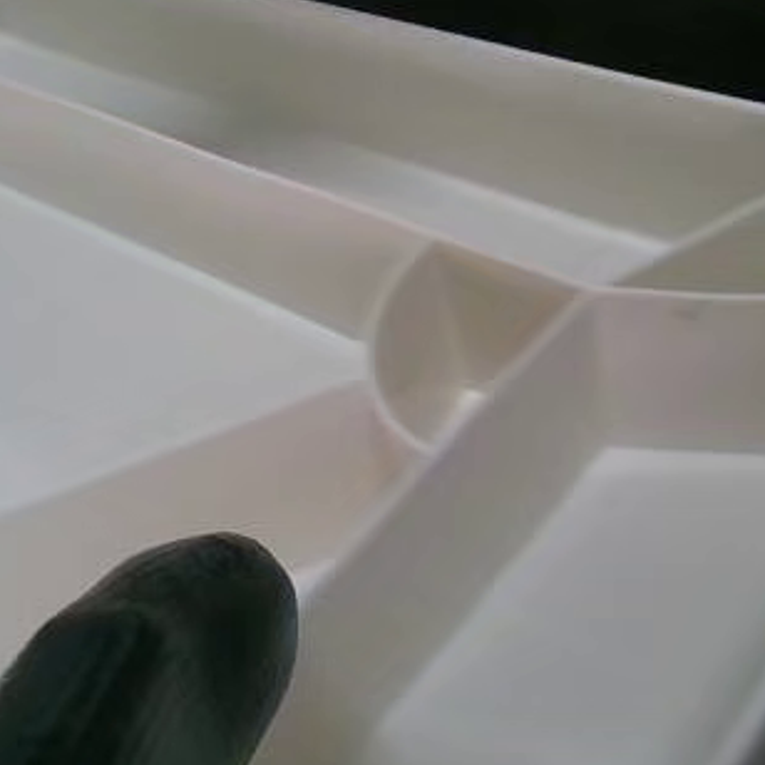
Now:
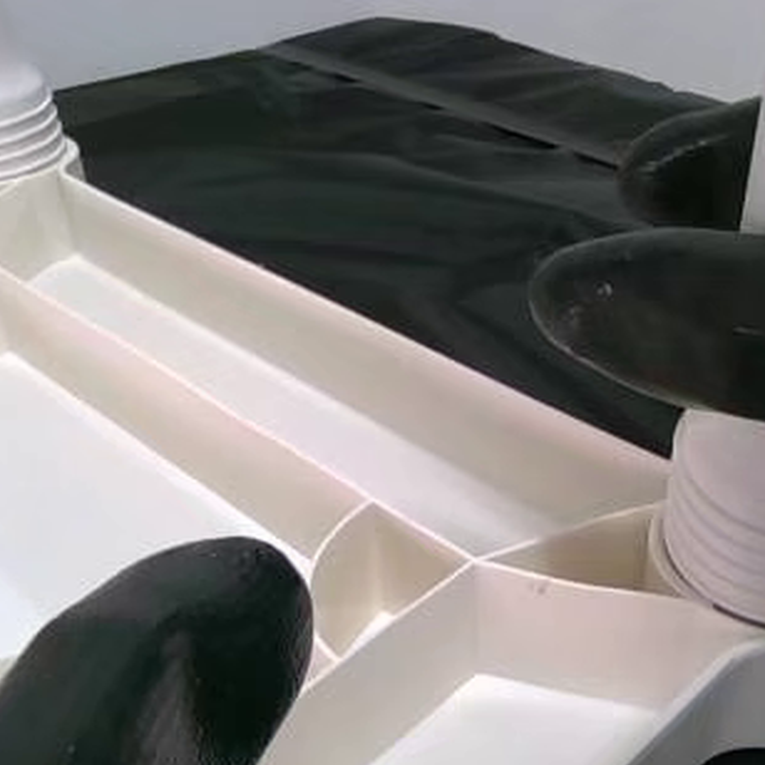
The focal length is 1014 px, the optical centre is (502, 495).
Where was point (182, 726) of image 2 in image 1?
on the gripper
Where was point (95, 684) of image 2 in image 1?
on the gripper
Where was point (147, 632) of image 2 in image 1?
on the gripper
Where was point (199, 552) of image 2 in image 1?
on the gripper
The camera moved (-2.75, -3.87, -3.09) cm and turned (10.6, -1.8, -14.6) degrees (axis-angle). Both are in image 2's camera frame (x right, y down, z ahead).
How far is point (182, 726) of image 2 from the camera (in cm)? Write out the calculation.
In image 1: it moves with the camera, so can't triangulate
Depth ~ 7.5 cm
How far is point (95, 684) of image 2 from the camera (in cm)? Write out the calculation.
In image 1: it moves with the camera, so can't triangulate
Depth ~ 6.6 cm
